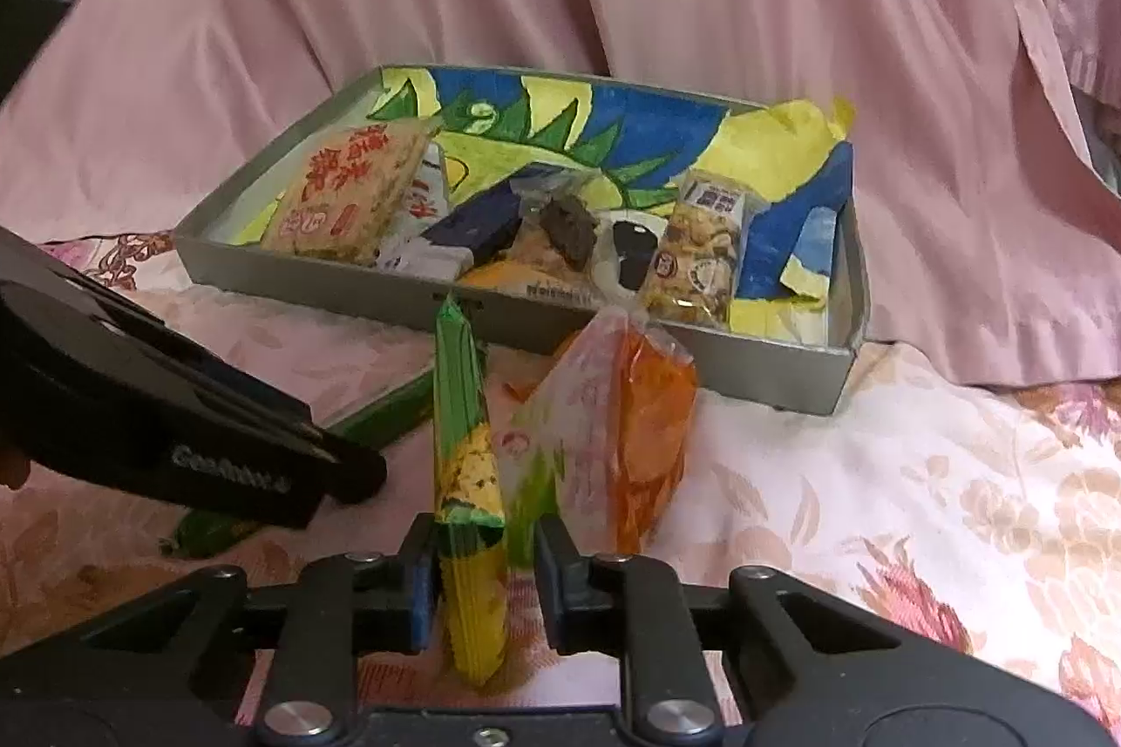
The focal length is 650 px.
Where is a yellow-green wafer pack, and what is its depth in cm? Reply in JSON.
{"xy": [466, 471], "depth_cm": 12.7}
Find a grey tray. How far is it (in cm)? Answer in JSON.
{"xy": [789, 375], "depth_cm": 23.3}
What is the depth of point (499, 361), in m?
0.268
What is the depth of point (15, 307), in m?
0.089
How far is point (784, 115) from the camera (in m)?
0.378
